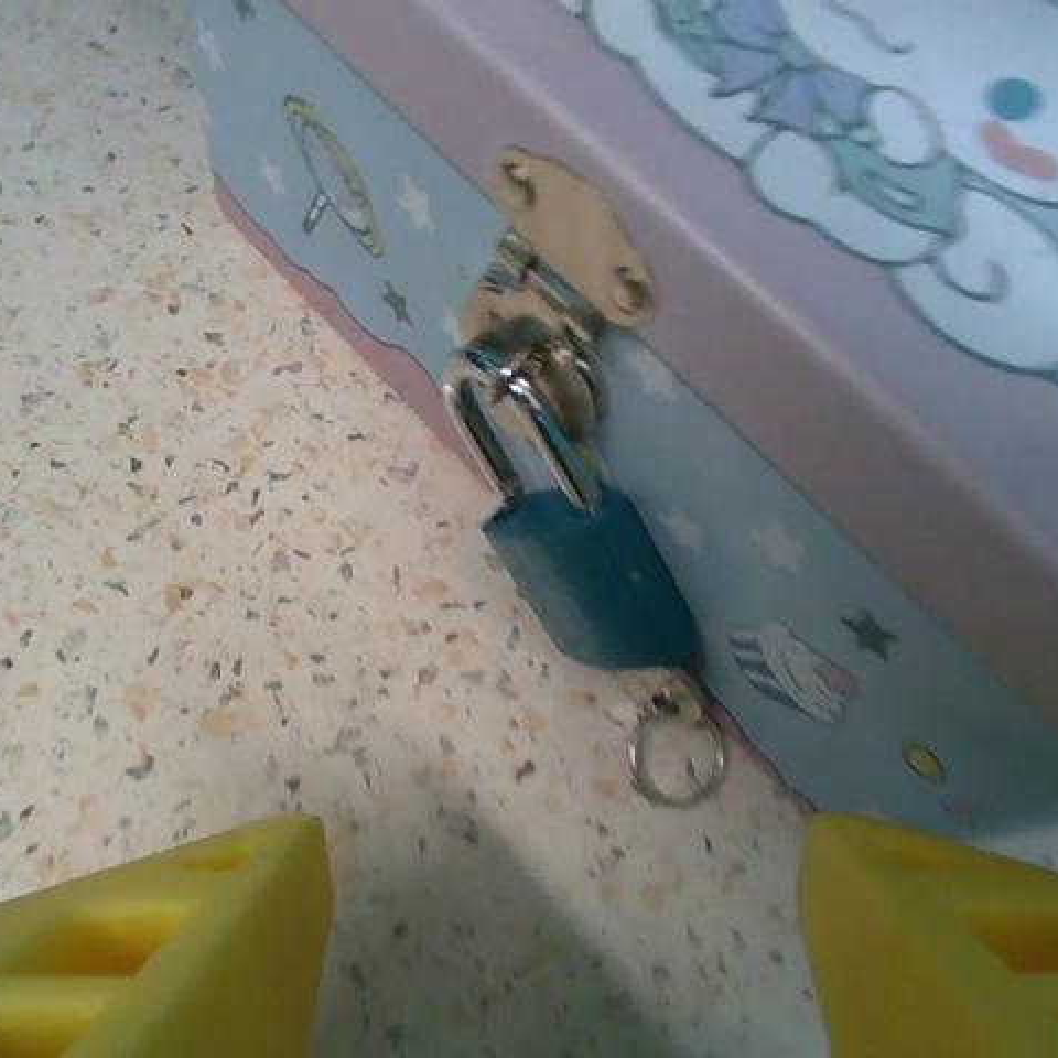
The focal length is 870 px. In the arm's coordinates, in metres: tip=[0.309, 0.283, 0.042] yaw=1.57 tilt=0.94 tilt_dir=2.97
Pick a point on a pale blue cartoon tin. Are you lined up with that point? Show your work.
Pale blue cartoon tin: pixel (946, 331)
Where the gripper would land if lowered straight down: (514, 883)
Offset right in the picture ≈ 0.025 m
Offset up in the picture ≈ 0.040 m
Picture right, in the arm's axes = (cos(yaw), sin(yaw)) = (cos(1.57), sin(1.57)) = (0.001, 1.000)
Picture up, in the arm's axes = (-sin(yaw), cos(yaw)) = (-1.000, 0.001)
Move = offset right · picture right + offset up · picture up = 0.025 · (0.001, 1.000) + 0.040 · (-1.000, 0.001) = (-0.040, 0.025) m
Target = tip + move = (0.309, 0.283) + (-0.040, 0.025) = (0.269, 0.308) m
Length of the move = √((-0.040)² + 0.025²) = 0.047 m
Lined up (within 0.02 m)? 0.047 ≥ 0.02, so no
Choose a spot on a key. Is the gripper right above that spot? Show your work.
Key: pixel (664, 704)
Where the gripper would land if lowered straight down: (514, 883)
Offset right in the picture ≈ 0.023 m
Offset up in the picture ≈ 0.027 m
Picture right, in the arm's axes = (cos(yaw), sin(yaw)) = (cos(1.57), sin(1.57)) = (0.001, 1.000)
Picture up, in the arm's axes = (-sin(yaw), cos(yaw)) = (-1.000, 0.001)
Move = offset right · picture right + offset up · picture up = 0.023 · (0.001, 1.000) + 0.027 · (-1.000, 0.001) = (-0.027, 0.023) m
Target = tip + move = (0.309, 0.283) + (-0.027, 0.023) = (0.282, 0.306) m
Length of the move = √((-0.027)² + 0.023²) = 0.035 m
Lined up (within 0.02 m)? 0.035 ≥ 0.02, so no
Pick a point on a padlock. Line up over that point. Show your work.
Padlock: pixel (589, 578)
Where the gripper would land if lowered straight down: (514, 883)
Offset right in the picture ≈ 0.005 m
Offset up in the picture ≈ 0.036 m
Picture right, in the arm's axes = (cos(yaw), sin(yaw)) = (cos(1.57), sin(1.57)) = (0.001, 1.000)
Picture up, in the arm's axes = (-sin(yaw), cos(yaw)) = (-1.000, 0.001)
Move = offset right · picture right + offset up · picture up = 0.005 · (0.001, 1.000) + 0.036 · (-1.000, 0.001) = (-0.036, 0.005) m
Target = tip + move = (0.309, 0.283) + (-0.036, 0.005) = (0.273, 0.288) m
Length of the move = √((-0.036)² + 0.005²) = 0.036 m
Already lined up (within 0.02 m)? 0.036 ≥ 0.02, so no
